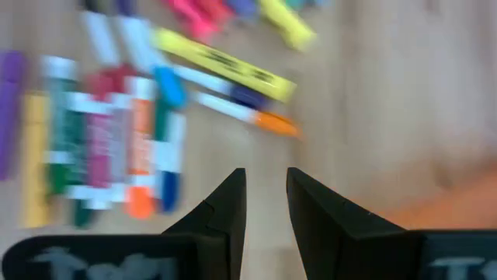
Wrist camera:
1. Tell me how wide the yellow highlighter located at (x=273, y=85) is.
0.018 metres
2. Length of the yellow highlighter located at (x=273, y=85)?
0.129 metres
